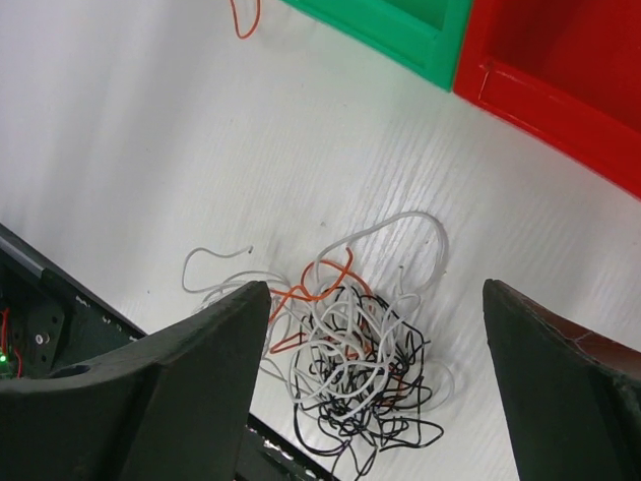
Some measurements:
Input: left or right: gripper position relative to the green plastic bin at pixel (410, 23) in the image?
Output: left
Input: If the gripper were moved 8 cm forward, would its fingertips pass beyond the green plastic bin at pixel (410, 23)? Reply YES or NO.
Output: NO
